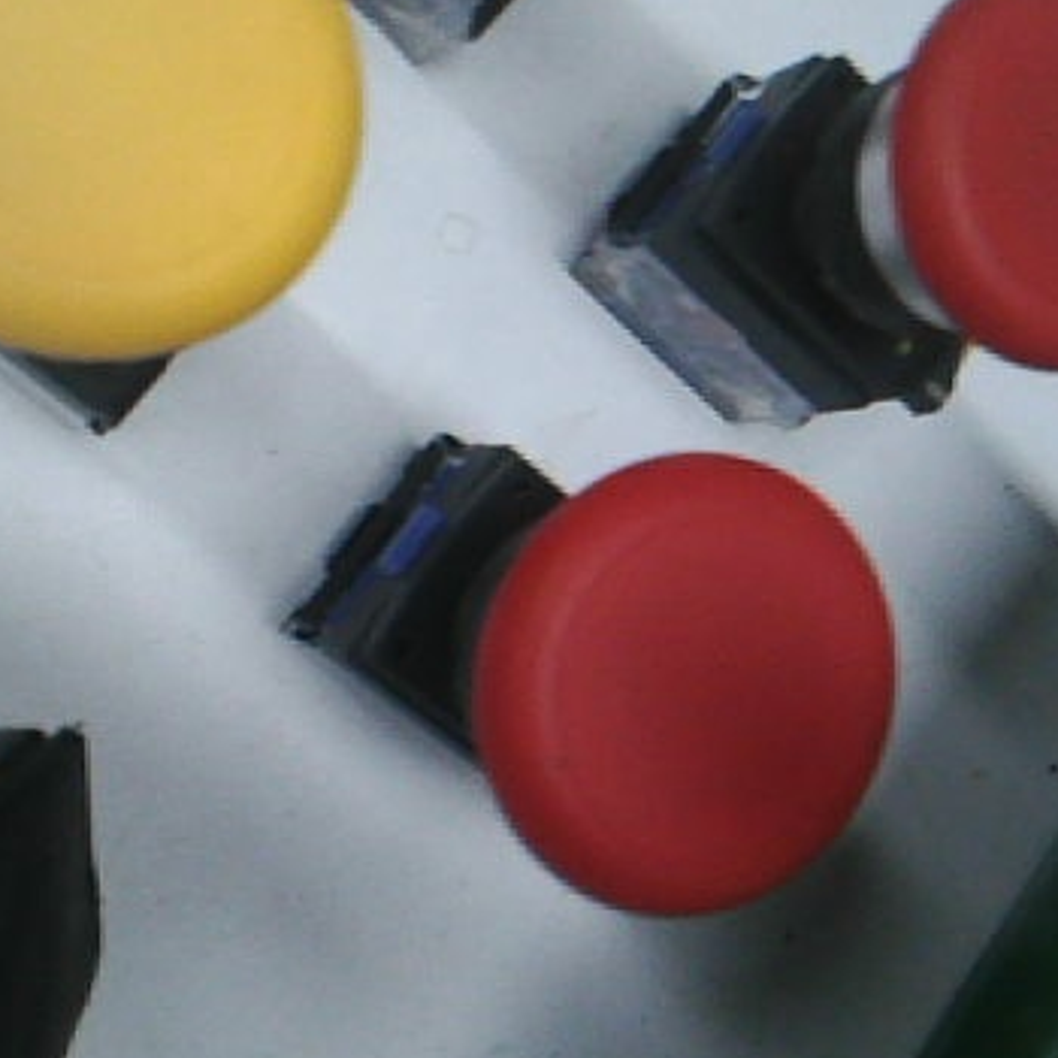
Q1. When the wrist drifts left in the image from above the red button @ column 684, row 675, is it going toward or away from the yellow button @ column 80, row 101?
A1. toward

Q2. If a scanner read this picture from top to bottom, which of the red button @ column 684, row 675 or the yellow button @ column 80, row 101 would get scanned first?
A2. the yellow button

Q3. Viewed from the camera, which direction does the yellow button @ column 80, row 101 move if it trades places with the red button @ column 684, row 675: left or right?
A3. right

